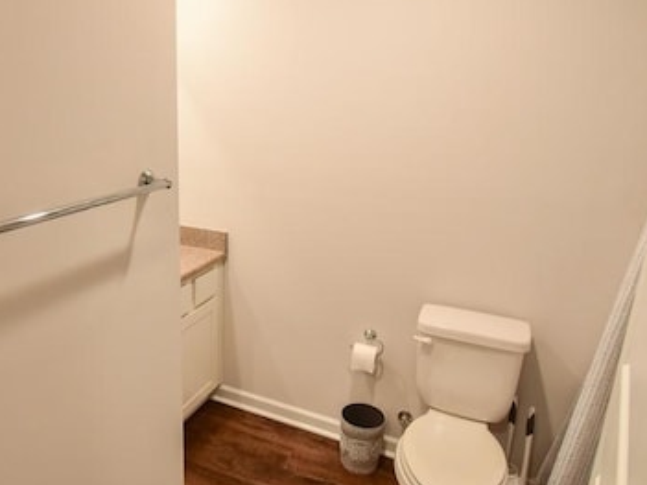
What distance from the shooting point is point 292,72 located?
2141 millimetres

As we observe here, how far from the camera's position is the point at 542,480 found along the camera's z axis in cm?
222

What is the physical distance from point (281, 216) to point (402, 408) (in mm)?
1029

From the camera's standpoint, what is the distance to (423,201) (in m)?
2.11

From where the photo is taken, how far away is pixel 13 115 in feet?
2.58

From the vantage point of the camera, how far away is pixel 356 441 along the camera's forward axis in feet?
7.45

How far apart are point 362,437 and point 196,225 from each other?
1246mm

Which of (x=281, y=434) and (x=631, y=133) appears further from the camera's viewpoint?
(x=281, y=434)

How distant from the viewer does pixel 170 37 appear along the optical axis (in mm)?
1147

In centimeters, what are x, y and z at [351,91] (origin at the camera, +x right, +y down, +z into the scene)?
(10, -61, 209)

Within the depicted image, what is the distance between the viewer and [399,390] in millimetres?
2368

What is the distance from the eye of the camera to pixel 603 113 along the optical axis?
185 cm

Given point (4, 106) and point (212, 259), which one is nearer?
point (4, 106)

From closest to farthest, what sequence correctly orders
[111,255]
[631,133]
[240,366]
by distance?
[111,255], [631,133], [240,366]

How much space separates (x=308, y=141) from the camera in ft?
7.21

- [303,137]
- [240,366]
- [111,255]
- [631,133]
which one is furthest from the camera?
[240,366]

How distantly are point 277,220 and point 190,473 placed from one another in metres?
1.19

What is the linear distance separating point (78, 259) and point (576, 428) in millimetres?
1755

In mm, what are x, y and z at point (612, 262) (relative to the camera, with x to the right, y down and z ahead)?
(997, 69, 1949)

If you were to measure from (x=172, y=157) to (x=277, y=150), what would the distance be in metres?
1.06

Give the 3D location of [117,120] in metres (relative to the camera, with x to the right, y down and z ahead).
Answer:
(-0.44, -0.26, 1.02)

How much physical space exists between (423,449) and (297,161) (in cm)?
124

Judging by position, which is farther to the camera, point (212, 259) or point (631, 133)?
point (212, 259)
